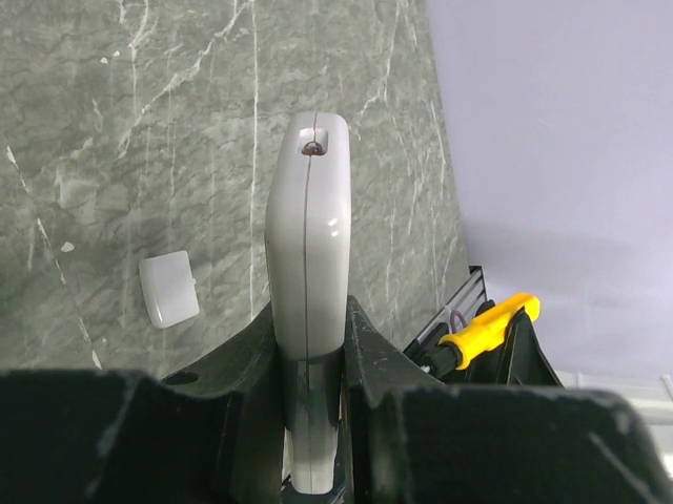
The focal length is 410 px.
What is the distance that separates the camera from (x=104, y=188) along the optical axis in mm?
258

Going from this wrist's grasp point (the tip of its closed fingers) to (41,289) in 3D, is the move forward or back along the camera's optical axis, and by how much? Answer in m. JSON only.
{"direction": "forward", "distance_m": 0.081}

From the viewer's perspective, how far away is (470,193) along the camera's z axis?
72.2 cm

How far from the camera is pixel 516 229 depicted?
2.315 feet

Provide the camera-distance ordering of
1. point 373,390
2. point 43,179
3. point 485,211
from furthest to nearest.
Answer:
point 485,211
point 43,179
point 373,390

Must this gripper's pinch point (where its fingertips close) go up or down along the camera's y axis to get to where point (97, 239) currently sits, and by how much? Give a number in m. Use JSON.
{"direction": "up", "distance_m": 0.027}

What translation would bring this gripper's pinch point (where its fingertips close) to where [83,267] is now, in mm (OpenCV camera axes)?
(-147, -10, 98)

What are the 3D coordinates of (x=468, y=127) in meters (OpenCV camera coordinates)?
(0.225, -0.215, 0.691)

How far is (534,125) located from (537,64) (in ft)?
0.286

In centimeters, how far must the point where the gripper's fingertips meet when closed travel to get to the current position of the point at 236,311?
20.2

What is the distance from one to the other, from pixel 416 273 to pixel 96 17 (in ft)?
1.487

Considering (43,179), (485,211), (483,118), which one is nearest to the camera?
(43,179)

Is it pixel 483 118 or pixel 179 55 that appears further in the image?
pixel 483 118

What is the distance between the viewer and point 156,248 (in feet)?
0.930

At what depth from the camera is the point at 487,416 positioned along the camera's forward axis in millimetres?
33

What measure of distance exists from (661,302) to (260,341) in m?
0.732

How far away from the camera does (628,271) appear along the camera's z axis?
629mm

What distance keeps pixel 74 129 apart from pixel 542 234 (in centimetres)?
66.9

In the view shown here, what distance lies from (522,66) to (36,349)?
0.682m

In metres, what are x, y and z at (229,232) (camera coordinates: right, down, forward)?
(-0.085, -0.018, 0.332)

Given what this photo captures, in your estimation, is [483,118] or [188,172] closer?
[188,172]

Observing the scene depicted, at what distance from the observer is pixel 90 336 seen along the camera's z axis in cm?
25.0

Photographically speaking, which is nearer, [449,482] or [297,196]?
[449,482]

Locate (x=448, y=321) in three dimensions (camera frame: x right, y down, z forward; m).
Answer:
(0.180, 0.107, 0.652)

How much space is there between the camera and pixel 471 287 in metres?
0.736

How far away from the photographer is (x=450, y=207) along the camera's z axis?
2.228 ft

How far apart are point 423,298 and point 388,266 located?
107mm
